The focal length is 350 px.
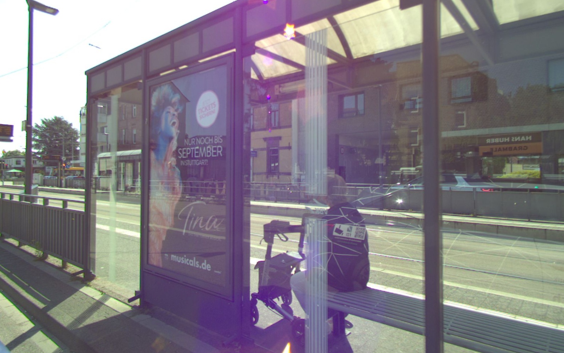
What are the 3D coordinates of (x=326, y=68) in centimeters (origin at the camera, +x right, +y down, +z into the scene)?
(28, -65, 219)

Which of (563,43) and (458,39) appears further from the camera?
(563,43)

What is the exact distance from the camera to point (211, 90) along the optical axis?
288 centimetres

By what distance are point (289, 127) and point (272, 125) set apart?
155 mm

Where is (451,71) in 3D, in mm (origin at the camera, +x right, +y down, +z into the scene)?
(803, -484, 1699)

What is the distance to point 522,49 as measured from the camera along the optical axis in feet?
9.81

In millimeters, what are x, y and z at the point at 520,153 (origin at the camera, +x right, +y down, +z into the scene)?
(21232, -1989, 32444)

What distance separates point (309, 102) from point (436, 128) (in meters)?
0.81

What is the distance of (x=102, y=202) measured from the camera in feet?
71.8

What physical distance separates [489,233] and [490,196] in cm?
242

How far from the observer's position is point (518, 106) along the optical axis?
19.0 metres

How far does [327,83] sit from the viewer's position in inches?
85.3

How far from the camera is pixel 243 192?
60.9 ft

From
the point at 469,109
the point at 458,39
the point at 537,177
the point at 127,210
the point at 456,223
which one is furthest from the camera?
the point at 537,177

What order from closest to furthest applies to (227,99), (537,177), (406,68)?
(227,99) → (406,68) → (537,177)

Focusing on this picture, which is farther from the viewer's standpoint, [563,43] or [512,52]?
[512,52]

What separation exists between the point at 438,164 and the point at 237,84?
1.53m

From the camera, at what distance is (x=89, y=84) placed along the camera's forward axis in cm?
431

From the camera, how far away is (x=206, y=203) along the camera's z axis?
17.0 m

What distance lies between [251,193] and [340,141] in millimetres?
16197

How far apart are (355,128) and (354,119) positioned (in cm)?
5

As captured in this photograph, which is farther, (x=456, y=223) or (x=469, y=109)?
(x=469, y=109)

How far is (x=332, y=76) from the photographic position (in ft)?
7.07
